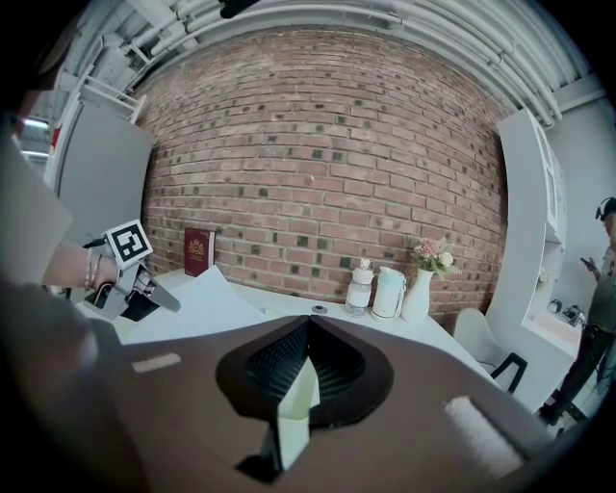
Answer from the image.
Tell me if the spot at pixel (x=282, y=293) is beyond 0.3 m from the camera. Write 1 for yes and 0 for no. 1
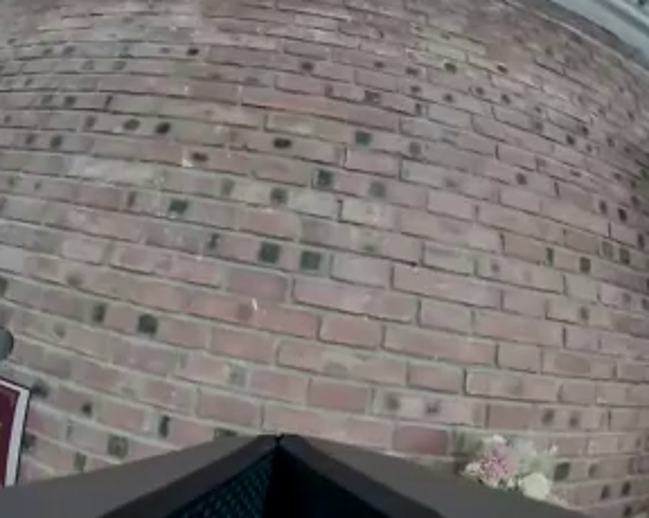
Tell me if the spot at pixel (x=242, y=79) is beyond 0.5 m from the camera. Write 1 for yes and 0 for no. 1
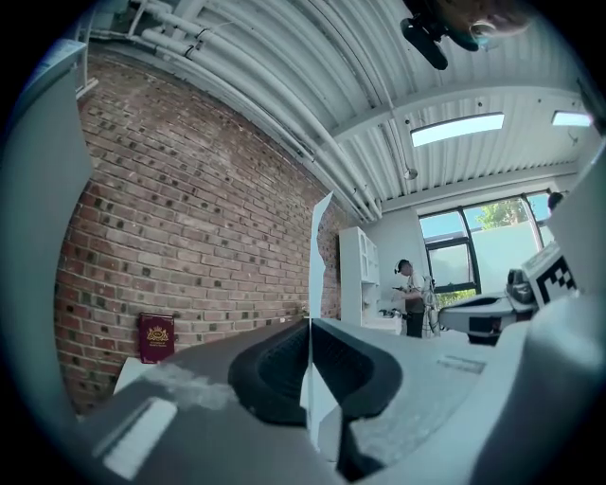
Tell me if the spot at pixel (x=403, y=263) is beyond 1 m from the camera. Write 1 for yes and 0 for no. 1
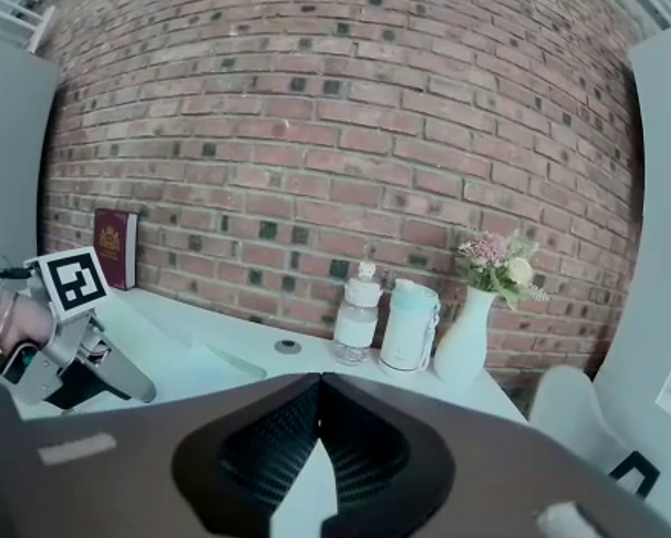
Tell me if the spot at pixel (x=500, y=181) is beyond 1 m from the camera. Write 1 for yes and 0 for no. 0
